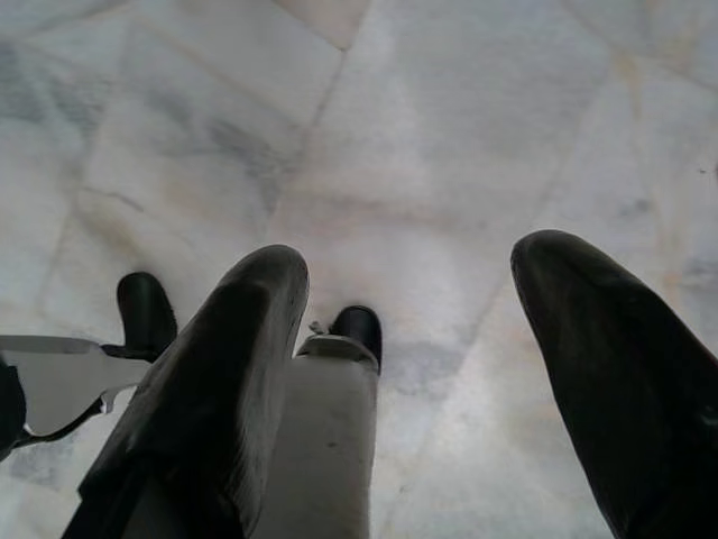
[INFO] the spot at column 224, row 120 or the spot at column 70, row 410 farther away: The spot at column 224, row 120.
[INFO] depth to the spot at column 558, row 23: 55.6 cm.
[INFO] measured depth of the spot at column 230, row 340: 6.3 cm.
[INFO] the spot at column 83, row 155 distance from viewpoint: 60.9 cm.
